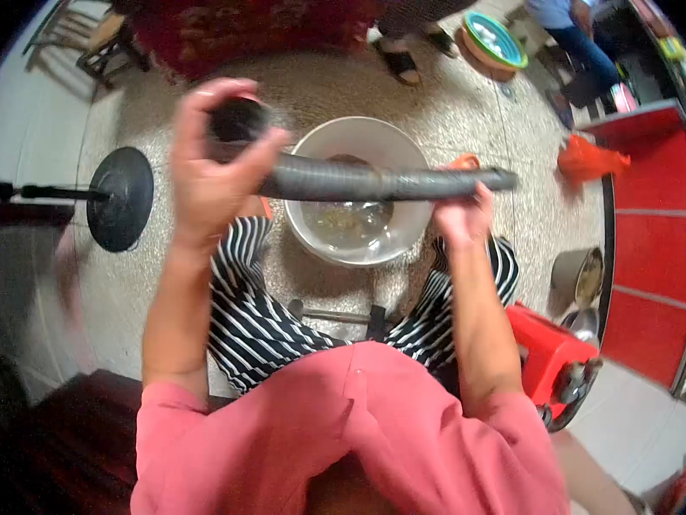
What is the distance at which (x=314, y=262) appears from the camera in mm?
826

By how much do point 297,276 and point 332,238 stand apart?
19.9 centimetres

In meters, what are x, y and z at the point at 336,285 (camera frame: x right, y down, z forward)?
(-0.021, 0.088, 0.837)

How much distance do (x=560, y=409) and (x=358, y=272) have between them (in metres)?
0.735

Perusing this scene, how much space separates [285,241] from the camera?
0.817 m

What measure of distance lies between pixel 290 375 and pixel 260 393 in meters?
0.045

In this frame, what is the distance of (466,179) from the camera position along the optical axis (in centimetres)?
32.5

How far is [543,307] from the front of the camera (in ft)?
3.027

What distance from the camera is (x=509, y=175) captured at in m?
0.354

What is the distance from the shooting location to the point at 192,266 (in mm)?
190

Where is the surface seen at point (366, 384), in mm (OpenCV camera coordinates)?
(26, 144, 275)

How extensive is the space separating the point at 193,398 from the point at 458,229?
40.2 cm

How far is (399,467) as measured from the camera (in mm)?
156

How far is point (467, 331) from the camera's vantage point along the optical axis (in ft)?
1.060

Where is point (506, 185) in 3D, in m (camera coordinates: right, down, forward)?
(0.255, -0.117, 0.346)

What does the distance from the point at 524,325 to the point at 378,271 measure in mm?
483

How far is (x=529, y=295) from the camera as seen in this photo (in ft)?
2.998

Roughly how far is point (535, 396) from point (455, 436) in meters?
0.450
